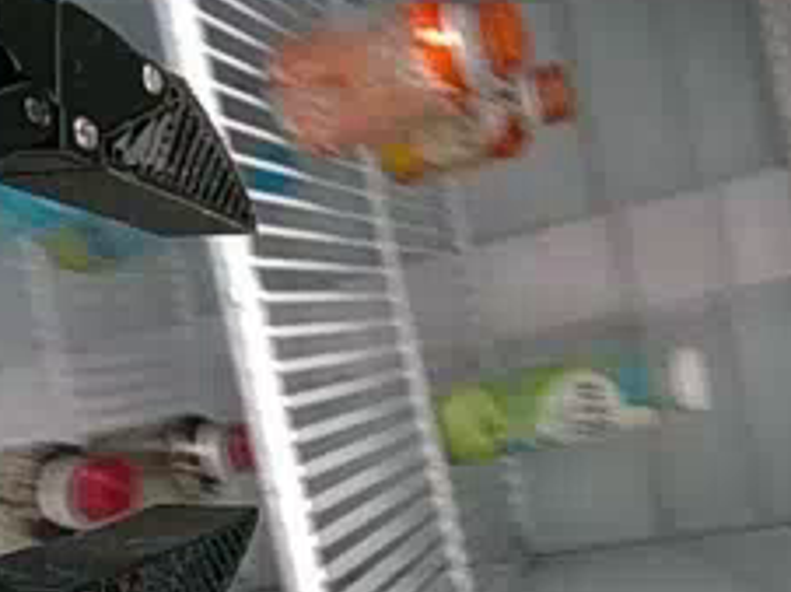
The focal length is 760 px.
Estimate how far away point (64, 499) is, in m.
0.426
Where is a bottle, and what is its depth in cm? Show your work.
Pixel: (372, 78)
Endpoints: (282, 108), (525, 29)
Size in the image = √((525 - 282)² + (108 - 29)²) = 256 px
Real size ≈ 12.8 cm
Depth = focal length · real size / size in the image = 760 · 12.8 / 256 = 38.0 cm
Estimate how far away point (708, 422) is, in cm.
63.6
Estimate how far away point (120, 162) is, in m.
0.134
